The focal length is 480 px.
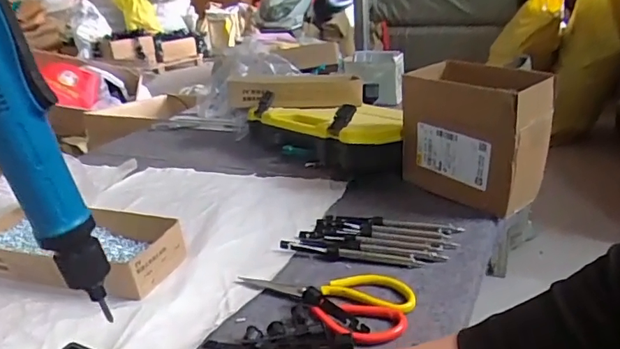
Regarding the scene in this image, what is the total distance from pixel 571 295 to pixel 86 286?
0.279 meters

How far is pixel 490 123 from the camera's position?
2.164 feet

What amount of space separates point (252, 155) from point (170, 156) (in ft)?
0.643

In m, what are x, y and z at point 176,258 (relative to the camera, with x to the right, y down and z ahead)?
(-0.178, 0.112, 0.641)

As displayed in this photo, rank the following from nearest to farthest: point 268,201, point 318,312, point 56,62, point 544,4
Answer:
point 318,312 → point 268,201 → point 56,62 → point 544,4

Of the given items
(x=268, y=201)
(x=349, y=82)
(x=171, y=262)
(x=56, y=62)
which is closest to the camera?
(x=171, y=262)

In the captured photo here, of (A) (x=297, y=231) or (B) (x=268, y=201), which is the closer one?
(A) (x=297, y=231)

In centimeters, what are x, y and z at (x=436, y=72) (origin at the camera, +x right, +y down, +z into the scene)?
(20.0, -16.1, 76.3)

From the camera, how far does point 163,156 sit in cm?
108.9

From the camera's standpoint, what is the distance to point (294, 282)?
61.1 cm

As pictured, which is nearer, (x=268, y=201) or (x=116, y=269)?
(x=116, y=269)

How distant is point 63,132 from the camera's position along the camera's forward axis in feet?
6.904

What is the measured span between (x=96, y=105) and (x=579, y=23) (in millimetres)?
2352

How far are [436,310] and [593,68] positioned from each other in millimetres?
2291

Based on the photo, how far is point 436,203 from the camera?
2.435 ft

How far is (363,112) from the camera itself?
1.010 meters

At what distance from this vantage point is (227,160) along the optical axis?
102.7 centimetres

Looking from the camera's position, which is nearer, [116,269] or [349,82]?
[116,269]

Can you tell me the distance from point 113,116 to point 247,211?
102.7cm

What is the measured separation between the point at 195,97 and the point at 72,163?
1.332 m

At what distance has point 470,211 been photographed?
711 mm

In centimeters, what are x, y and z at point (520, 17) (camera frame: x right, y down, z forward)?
(101.5, -75.9, 231.5)

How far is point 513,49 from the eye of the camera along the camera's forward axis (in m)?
2.342
